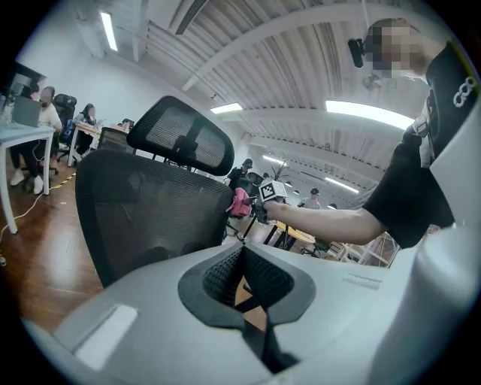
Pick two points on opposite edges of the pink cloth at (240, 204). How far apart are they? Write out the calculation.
Physical size ≈ 11.3 cm
Opposite edges: (236, 215), (246, 193)
Apparent size = √((246 - 236)² + (215 - 193)²) = 24 px
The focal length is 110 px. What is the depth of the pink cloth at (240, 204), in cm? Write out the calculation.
Depth = focal length · physical size / apparent size = 110 · 11.3 / 24 = 51.8 cm
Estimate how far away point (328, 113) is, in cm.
156.9
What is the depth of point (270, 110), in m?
2.434
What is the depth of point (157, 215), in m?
0.271
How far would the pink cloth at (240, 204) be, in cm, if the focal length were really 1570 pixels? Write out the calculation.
Depth = focal length · physical size / apparent size = 1570 · 11.3 / 24 = 739.2 cm
